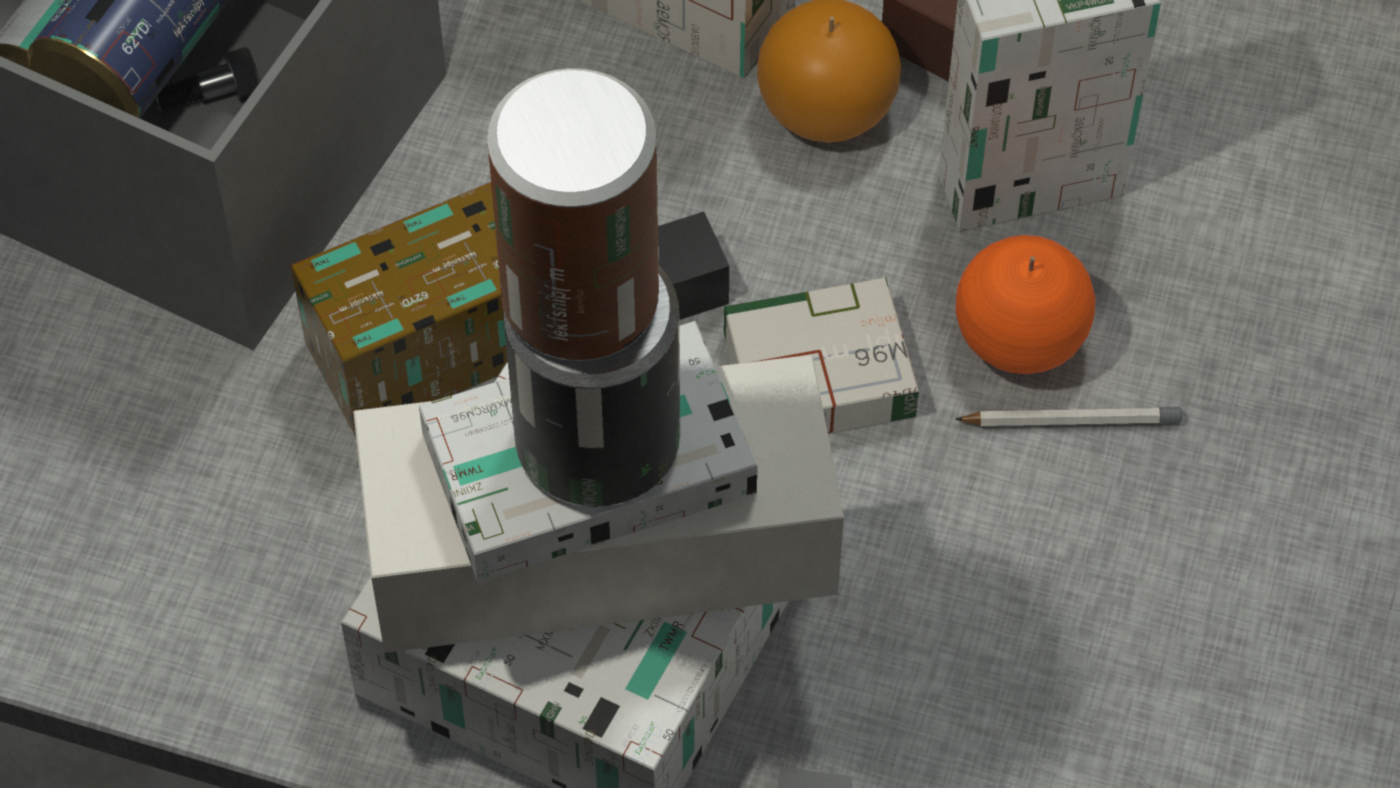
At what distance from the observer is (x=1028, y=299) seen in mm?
1683

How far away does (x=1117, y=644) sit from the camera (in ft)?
5.427

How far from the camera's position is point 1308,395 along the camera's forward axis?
1.728m

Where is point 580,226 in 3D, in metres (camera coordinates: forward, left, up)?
(1.307, 0.047, 0.065)

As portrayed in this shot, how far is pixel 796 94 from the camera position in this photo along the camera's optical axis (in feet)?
5.780

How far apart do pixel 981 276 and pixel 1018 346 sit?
0.132 ft

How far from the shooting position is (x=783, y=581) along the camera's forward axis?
156.0cm

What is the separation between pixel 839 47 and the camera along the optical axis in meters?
1.757

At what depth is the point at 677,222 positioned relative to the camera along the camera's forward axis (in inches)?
68.47

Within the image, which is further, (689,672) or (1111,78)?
(1111,78)

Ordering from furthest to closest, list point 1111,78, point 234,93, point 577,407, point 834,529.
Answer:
point 234,93 → point 1111,78 → point 834,529 → point 577,407

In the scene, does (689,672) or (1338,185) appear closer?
(689,672)

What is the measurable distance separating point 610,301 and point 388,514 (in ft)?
0.689

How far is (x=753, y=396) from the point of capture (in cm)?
154.9

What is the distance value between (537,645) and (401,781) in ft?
0.355

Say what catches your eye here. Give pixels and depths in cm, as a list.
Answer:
- cube [694, 264]: 172.6 cm
- box [839, 346]: 171.1 cm

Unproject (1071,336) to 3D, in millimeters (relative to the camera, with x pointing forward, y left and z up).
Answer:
(1695, -188, 29)

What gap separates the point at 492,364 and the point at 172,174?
0.199 m
